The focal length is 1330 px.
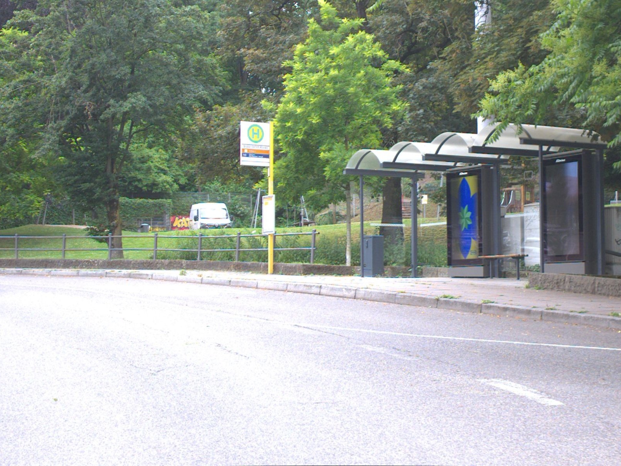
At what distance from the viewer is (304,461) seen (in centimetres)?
829

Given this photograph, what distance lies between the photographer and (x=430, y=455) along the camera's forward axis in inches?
335

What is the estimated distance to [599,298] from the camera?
2073cm

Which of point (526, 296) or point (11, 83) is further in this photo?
point (11, 83)

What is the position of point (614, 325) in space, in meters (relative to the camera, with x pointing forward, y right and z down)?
(16.71, 3.84, 1.15)

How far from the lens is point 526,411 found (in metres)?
10.0

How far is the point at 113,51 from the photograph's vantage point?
4039 centimetres

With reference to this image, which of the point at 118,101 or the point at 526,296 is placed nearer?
the point at 526,296

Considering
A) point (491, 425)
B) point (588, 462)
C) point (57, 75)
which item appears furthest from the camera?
point (57, 75)

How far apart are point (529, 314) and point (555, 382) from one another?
21.9 ft

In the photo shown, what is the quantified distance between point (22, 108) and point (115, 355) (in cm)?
2555

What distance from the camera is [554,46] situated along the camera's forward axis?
64.1ft

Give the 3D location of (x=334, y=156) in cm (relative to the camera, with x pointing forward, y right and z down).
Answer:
(3262, 58, -187)

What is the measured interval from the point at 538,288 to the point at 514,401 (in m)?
12.1

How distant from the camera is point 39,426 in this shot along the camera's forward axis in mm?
9764

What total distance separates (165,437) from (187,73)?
3006 cm

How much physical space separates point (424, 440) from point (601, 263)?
50.0 feet

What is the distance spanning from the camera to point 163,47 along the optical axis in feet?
128

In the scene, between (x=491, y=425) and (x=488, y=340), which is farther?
(x=488, y=340)

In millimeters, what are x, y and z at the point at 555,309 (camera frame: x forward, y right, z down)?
(18030, 3337, 1034)

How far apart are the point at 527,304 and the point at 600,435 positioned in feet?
32.4

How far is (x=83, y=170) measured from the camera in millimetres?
39167

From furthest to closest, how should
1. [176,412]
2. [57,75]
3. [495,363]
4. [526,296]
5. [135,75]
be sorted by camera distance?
[57,75], [135,75], [526,296], [495,363], [176,412]
